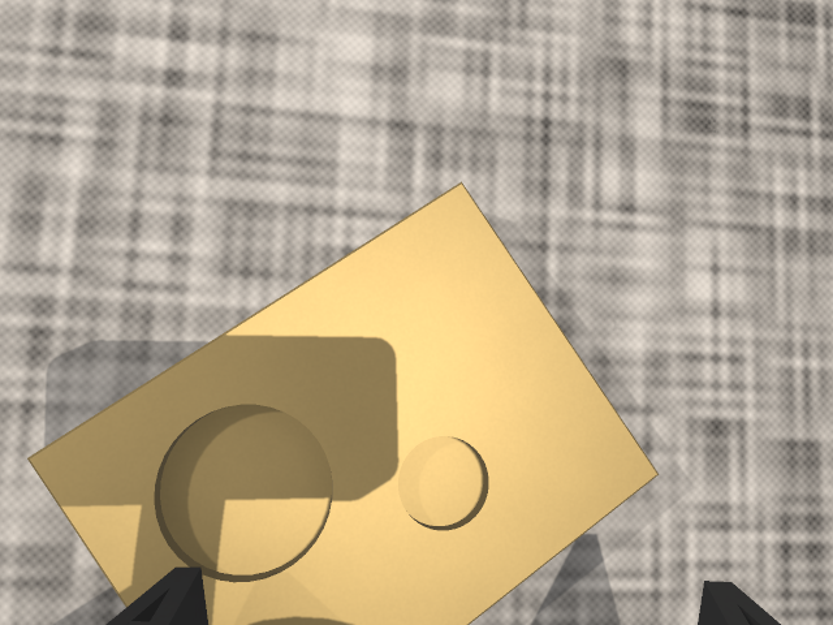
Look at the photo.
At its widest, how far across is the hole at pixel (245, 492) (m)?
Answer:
0.034
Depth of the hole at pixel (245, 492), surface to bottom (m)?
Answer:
0.005
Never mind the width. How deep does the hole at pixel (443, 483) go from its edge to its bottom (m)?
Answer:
0.005
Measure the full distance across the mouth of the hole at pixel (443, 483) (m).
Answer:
0.019
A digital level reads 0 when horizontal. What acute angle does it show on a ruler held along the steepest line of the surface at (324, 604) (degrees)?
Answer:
0
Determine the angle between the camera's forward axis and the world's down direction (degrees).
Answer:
11
